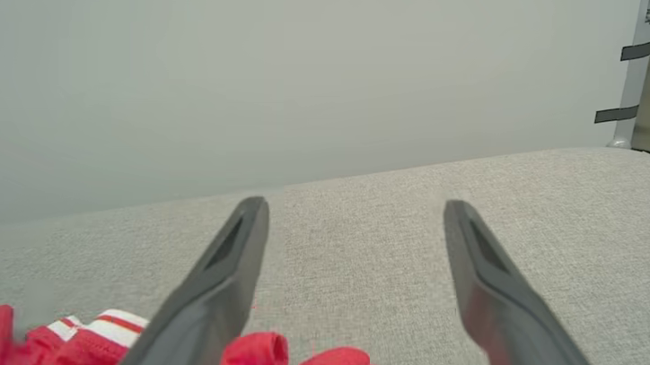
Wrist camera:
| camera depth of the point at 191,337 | 7.4 cm |
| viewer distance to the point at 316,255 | 31.9 cm |
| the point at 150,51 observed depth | 58.4 cm |
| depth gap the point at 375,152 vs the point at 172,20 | 10.5 cm |
